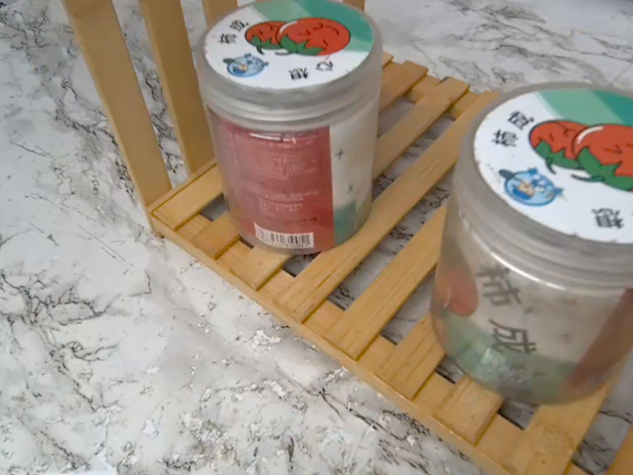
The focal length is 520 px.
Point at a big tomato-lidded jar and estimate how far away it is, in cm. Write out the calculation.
Location: (289, 57)
Opposite edges: (212, 124), (377, 124)
Apparent size = 377 - 212 = 165 px
Real size ~ 7.4 cm
Distance = focal length * real size / apparent size = 520 * 7.4 / 165 = 23.3 cm
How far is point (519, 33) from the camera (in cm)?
42.2
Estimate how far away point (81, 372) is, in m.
0.27
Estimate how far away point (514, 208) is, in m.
0.16
